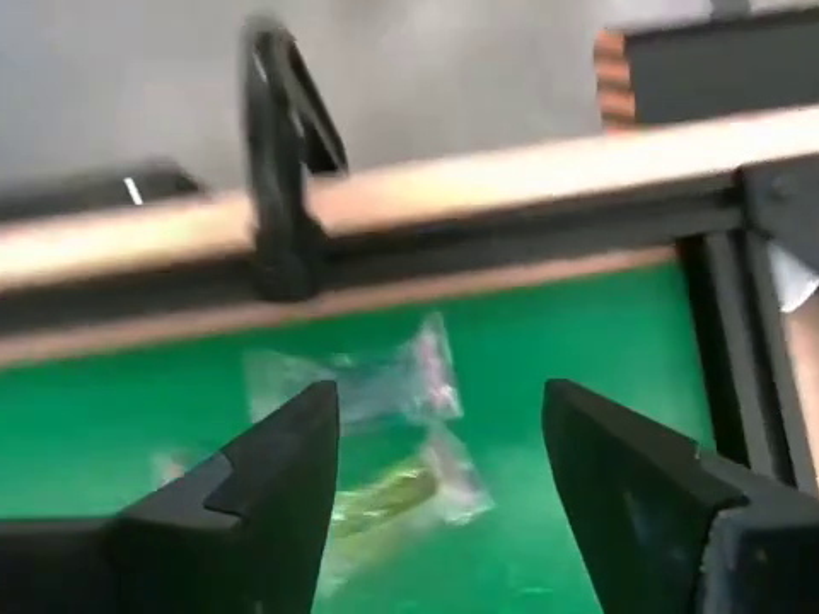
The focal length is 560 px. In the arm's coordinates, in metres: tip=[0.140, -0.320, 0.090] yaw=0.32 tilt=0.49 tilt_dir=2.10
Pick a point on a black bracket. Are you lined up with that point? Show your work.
Black bracket: at (292, 137)
Spot straight below the gripper: (456, 390)
Gap right in the picture ~ -0.051 m
Gap up in the picture ~ 0.081 m
Picture right, in the arm's axes = (cos(yaw), sin(yaw)) = (cos(0.32), sin(0.32)) = (0.949, 0.315)
Picture up, in the arm's axes = (-sin(yaw), cos(yaw)) = (-0.315, 0.949)
Move = gap right * picture right + gap up * picture up = -0.051 * (0.949, 0.315) + 0.081 * (-0.315, 0.949) = (-0.074, 0.061) m
New position = tip + move = (0.140, -0.320) + (-0.074, 0.061) = (0.066, -0.259) m
Distance to move = sqrt((-0.074)**2 + 0.061**2) = 0.096 m
Lined up (within 0.02 m)? 0.096 >= 0.02, so no
